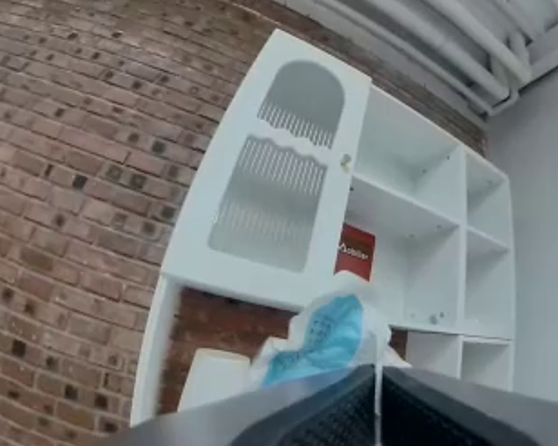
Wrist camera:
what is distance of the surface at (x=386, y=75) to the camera Around 128.9 cm
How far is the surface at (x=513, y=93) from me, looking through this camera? Around 108.4 cm
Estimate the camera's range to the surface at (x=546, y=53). Around 92.4 cm
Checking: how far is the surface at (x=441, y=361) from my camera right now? Around 62.8 cm
